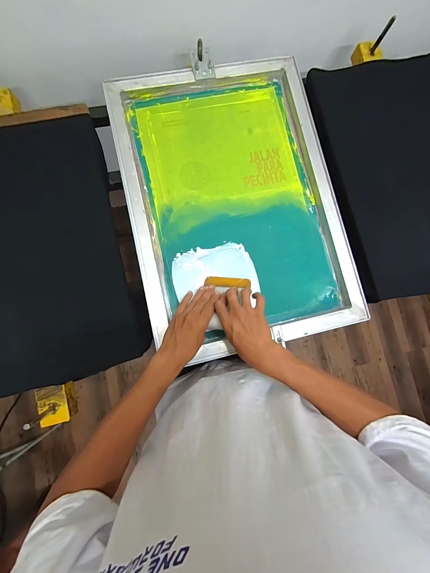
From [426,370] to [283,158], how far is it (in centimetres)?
162.6

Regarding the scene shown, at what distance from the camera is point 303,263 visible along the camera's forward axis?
0.56 metres

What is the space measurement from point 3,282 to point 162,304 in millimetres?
327

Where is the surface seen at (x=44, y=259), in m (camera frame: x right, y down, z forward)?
(-0.386, -0.062, 0.529)

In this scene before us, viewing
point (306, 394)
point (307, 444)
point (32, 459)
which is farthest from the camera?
point (32, 459)

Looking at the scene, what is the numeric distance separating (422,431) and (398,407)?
1.46 m

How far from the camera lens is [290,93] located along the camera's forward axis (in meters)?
0.58

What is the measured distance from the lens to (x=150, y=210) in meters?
0.54

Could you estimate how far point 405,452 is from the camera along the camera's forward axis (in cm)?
26.4

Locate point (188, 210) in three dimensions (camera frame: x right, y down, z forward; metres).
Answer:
(-0.060, -0.175, 0.539)

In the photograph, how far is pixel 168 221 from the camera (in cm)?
53.4

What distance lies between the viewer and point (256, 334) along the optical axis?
0.38m

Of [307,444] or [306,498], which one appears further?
[307,444]

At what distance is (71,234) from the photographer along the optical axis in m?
0.58

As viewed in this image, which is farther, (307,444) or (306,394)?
(306,394)

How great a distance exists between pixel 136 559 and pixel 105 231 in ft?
2.10

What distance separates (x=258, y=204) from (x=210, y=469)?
50.6cm

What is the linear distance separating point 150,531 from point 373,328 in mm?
1572

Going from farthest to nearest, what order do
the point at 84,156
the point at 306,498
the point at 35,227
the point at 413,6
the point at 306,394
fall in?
the point at 413,6 → the point at 84,156 → the point at 35,227 → the point at 306,394 → the point at 306,498

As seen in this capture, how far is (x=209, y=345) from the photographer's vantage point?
484mm

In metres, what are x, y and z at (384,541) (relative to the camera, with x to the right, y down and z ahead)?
(0.114, 0.171, 0.157)

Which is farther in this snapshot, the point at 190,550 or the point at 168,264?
the point at 168,264

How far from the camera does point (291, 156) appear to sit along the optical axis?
0.57m
